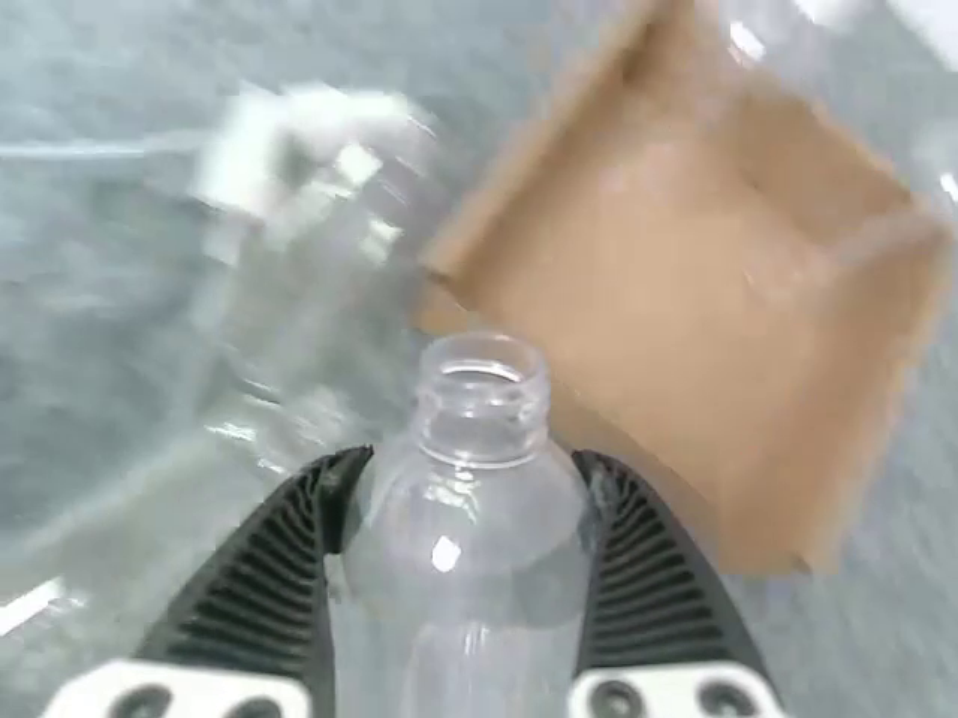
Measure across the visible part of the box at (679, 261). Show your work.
True size: about 17.3 cm
Endpoints: (523, 136), (888, 429)
Apparent size = sqrt((888 - 523)^2 + (429 - 136)^2) = 468 px
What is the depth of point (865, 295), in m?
0.308
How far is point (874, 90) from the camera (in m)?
0.368
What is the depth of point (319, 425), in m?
0.241
